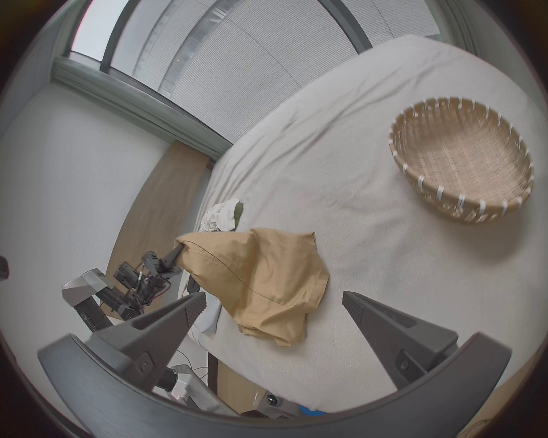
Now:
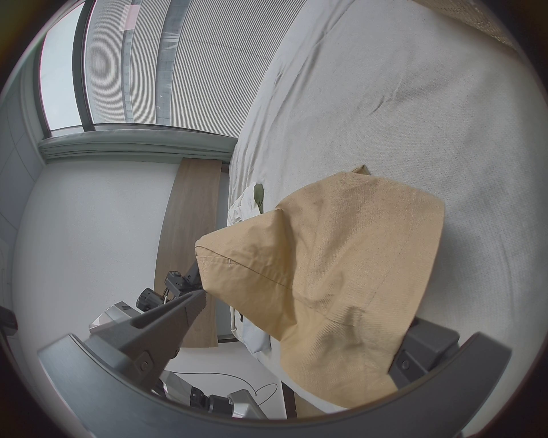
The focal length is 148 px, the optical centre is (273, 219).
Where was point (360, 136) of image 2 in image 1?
[315, 215]
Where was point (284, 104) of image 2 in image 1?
[283, 155]
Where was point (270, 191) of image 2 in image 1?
[248, 214]
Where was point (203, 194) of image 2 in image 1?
[182, 182]
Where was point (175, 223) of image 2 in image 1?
[148, 200]
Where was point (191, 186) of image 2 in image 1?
[174, 170]
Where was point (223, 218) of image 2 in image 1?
[194, 212]
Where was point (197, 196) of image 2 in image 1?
[176, 182]
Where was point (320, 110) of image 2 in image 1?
[303, 182]
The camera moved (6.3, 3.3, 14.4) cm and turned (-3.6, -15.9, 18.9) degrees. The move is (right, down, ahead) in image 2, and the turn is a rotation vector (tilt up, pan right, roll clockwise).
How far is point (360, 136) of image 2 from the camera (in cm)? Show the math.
In image 1: (315, 215)
Lens distortion: too large to triangulate
Estimated depth ≈ 16.5 cm
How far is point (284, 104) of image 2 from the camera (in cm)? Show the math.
In image 1: (283, 155)
Lens distortion: too large to triangulate
Estimated depth ≈ 37.3 cm
